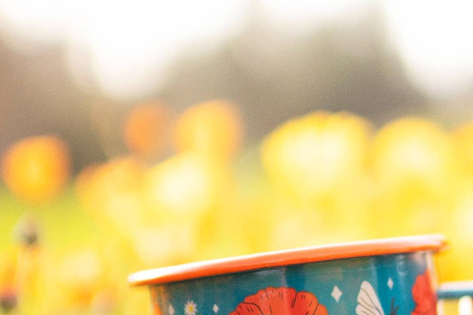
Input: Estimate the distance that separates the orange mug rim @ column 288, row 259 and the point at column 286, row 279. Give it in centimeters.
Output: 0.7 cm.
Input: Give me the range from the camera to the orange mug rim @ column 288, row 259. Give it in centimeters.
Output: 29.3 cm.
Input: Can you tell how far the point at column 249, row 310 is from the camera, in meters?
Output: 0.297 m.
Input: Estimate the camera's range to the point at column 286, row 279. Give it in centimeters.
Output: 29.6 cm.
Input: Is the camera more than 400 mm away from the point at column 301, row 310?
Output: No.
